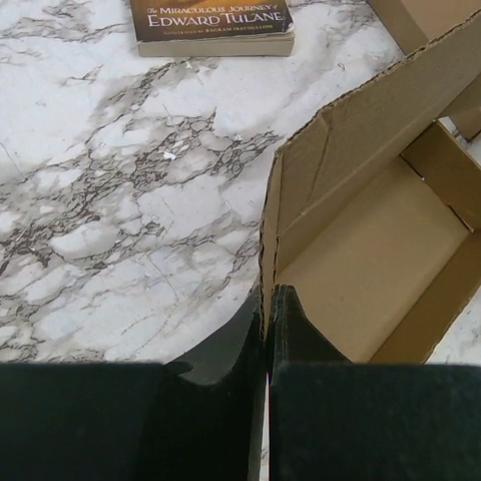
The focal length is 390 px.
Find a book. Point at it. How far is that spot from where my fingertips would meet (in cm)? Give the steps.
Where the fingertips would meet: pixel (273, 294), depth ≈ 14.9 cm
Book: pixel (171, 27), depth ≈ 30.7 cm
Ahead = object depth - fingertip depth = 30.7 - 14.9 = 15.8 cm
Right of the fingertips ≈ -8.8 cm
Down from the fingertips ≈ -19.1 cm
Total distance = √(ahead² + right² + down²) = √(15.8² + (-8.8)² + (-19.1)²) = 26.3 cm
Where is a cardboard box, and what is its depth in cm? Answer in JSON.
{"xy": [414, 22], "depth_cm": 36.5}
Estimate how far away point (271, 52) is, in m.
0.340
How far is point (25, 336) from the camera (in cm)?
22.8
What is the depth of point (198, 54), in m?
0.321
